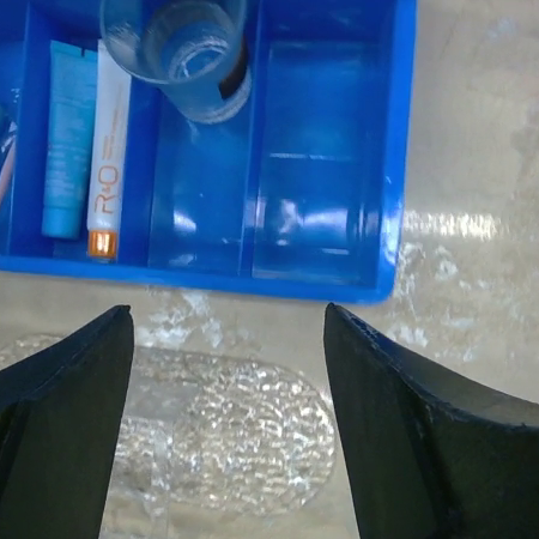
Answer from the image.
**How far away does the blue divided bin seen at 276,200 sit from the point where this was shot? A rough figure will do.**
36 centimetres or so.

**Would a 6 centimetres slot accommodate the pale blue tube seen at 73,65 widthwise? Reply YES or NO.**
YES

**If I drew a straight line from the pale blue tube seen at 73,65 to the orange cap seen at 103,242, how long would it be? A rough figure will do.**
The distance is about 14 centimetres.

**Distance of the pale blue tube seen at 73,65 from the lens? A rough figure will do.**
It's about 36 centimetres away.

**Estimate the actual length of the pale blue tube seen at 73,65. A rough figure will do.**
Maybe 15 centimetres.

